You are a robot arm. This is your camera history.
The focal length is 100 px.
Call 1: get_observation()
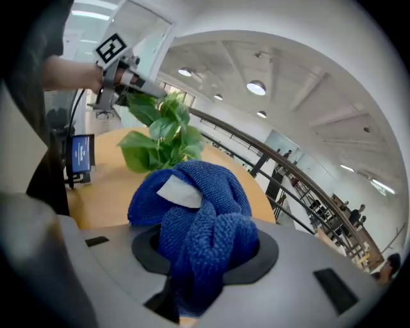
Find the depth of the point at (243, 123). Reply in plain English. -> Maybe 5.39 meters.
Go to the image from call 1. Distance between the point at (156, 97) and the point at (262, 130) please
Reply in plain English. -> They're about 6.23 meters apart.
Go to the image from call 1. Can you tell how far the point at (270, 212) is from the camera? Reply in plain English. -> Close to 0.42 meters.
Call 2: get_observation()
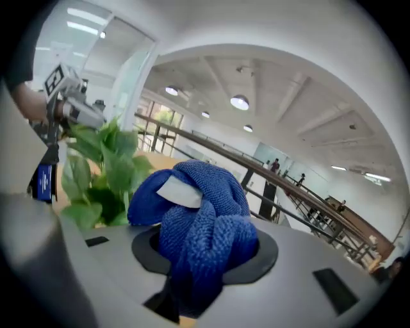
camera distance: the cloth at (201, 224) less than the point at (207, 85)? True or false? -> True
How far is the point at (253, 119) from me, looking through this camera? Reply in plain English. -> The depth is 5.04 meters.
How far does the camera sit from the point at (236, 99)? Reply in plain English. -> Its depth is about 2.07 meters.
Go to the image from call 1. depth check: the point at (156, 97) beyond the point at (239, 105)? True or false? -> False
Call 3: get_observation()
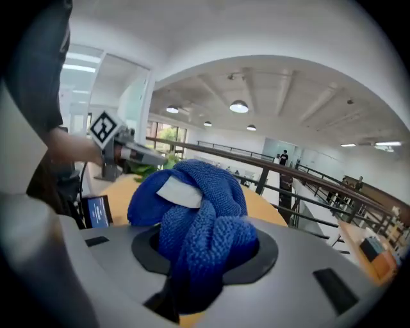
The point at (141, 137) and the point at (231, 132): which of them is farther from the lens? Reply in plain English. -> My answer is the point at (231, 132).
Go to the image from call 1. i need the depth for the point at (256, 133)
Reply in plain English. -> The point at (256, 133) sits about 5.24 meters away.
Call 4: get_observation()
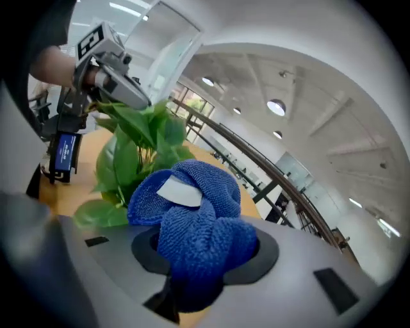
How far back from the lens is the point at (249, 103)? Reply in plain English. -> Approximately 4.58 meters.
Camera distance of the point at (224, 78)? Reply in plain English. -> Estimated at 3.51 meters.
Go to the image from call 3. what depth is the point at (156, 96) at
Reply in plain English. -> The camera is 3.69 meters from the point at (156, 96).
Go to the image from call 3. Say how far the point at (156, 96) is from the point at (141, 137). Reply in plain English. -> The distance is about 3.59 meters.
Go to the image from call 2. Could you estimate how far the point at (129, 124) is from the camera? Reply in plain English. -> It's about 1.42 meters away.
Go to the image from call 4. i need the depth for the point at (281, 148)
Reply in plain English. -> Roughly 4.53 meters from the viewpoint.
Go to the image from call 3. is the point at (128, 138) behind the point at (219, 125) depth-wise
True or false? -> False
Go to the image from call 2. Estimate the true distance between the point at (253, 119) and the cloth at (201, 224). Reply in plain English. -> I'd say 6.32 meters.
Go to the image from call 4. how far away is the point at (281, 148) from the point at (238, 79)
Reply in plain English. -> 4.09 meters or so.
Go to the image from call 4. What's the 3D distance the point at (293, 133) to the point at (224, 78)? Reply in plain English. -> Around 4.44 meters.
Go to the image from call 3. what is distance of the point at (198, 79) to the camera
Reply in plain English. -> 2.90 meters.
